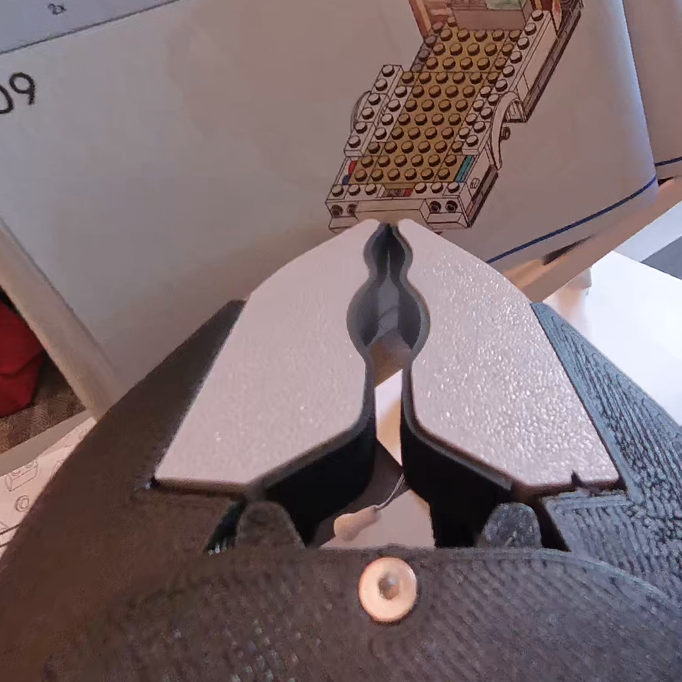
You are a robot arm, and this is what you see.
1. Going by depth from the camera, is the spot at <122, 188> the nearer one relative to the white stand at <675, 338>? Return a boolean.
true
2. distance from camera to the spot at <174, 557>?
0.063 m
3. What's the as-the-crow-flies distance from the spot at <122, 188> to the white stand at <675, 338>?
0.318 m
